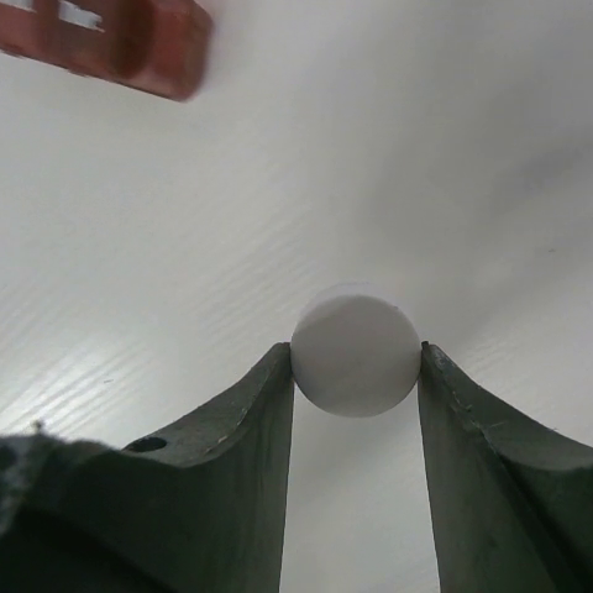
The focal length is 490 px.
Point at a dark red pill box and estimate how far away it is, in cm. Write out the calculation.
Location: (146, 46)
Edge pixels: (1, 50), (206, 50)
Apparent span = 206 - 1 = 205 px
True span ≈ 8.3 cm
Distance = focal length * true span / apparent span = 490 * 8.3 / 205 = 19.8 cm
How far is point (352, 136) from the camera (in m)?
0.201
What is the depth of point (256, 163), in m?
0.209
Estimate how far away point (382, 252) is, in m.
0.210
